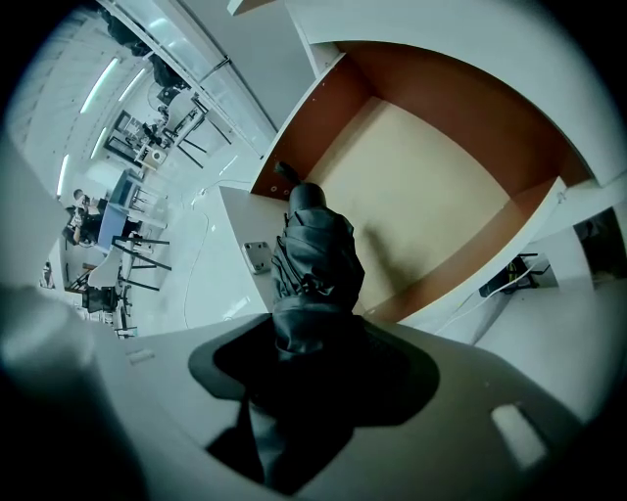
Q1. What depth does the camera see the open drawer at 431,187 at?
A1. About 16 cm

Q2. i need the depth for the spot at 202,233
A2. About 106 cm

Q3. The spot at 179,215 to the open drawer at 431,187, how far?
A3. About 203 cm

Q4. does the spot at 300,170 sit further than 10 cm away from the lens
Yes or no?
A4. Yes

